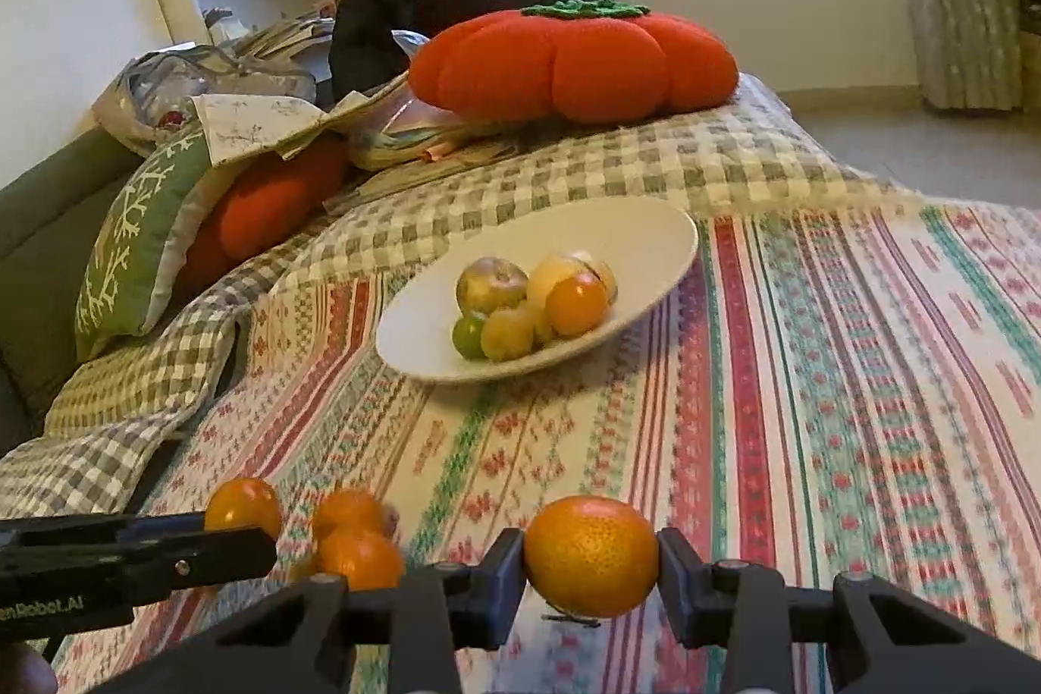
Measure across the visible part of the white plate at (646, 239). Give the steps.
Actual size: about 19.0 cm
Opposite edges: (377, 346), (696, 234)
Apparent size = sqrt((696 - 377)^2 + (346 - 234)^2) = 338 px
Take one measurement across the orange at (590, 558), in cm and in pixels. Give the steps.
Actual size: about 2.7 cm
Opposite edges: (589, 617), (593, 496)
Apparent size = sqrt((593 - 589)^2 + (617 - 496)^2) = 121 px
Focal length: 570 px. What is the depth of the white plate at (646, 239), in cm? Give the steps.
Distance = focal length * actual size / apparent size = 570 * 19.0 / 338 = 32.0 cm
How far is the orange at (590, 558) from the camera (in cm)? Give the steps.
Distance = focal length * actual size / apparent size = 570 * 2.7 / 121 = 12.7 cm
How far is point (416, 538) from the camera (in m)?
0.238
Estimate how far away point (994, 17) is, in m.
1.185
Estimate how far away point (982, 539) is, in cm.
15.9
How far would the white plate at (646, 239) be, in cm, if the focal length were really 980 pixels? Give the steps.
Distance = focal length * actual size / apparent size = 980 * 19.0 / 338 = 55.1 cm
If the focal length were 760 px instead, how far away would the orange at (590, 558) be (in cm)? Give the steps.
Distance = focal length * actual size / apparent size = 760 * 2.7 / 121 = 17.0 cm
